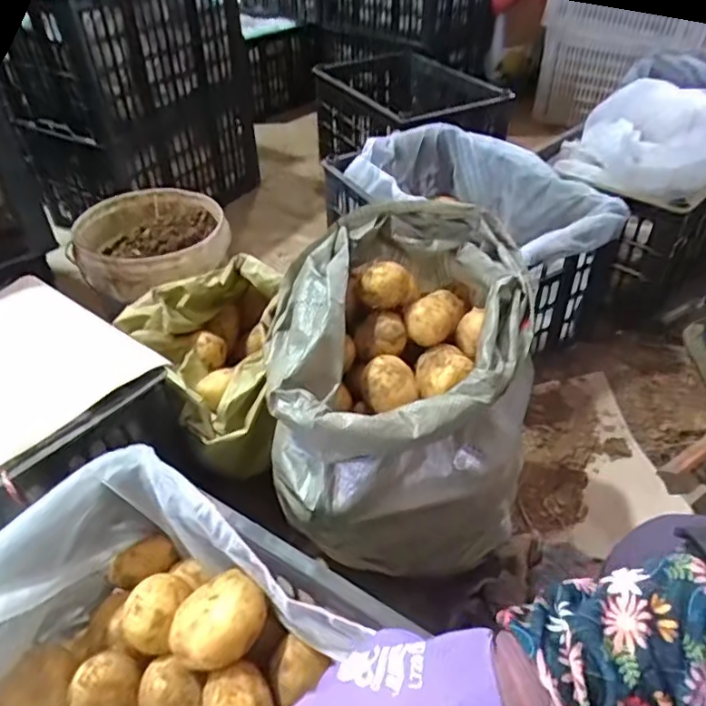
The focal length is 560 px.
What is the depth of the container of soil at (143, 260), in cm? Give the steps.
Opposite edges: (77, 267), (222, 208)
Actual size ≈ 28.0 cm
Size in pixels = √((222 − 77)² + (267 − 208)²) = 157 px
Depth = focal length × actual size ÷ size in pixels = 560 × 28.0 ÷ 157 = 99.9 cm
